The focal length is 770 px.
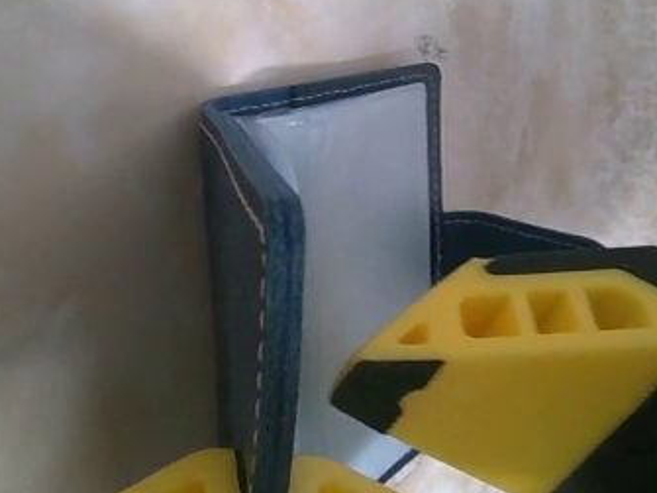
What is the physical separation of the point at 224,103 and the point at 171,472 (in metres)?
0.075

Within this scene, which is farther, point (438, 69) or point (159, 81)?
point (438, 69)

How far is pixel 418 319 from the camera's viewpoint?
14.7 cm

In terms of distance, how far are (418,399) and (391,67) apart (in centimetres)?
8.4

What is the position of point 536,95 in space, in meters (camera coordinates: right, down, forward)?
(0.071, -0.052, 0.271)

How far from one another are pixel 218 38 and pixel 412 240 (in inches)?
3.13

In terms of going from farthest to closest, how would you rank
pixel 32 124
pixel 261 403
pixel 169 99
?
pixel 169 99 > pixel 32 124 > pixel 261 403

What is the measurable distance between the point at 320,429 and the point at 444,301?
0.046m

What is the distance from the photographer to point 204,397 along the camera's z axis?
15.1 cm

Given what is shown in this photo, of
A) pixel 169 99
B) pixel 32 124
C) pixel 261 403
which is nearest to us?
pixel 261 403

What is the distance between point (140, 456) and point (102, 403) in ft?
0.051

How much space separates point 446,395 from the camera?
0.484 ft

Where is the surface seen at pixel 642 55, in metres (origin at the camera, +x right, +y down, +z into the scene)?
(0.149, -0.091, 0.378)

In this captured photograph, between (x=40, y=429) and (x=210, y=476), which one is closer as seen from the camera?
(x=210, y=476)

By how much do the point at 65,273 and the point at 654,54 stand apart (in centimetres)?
35.7

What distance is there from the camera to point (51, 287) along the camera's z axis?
4.58 inches

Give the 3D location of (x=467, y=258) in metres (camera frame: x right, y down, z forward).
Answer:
(0.036, 0.003, 0.208)

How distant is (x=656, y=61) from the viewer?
400 millimetres

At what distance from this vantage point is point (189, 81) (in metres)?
0.135

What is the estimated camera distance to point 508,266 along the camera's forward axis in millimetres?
156

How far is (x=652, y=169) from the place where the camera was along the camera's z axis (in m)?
0.422

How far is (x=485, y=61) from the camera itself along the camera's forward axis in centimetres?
23.4

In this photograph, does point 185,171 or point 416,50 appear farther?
point 416,50
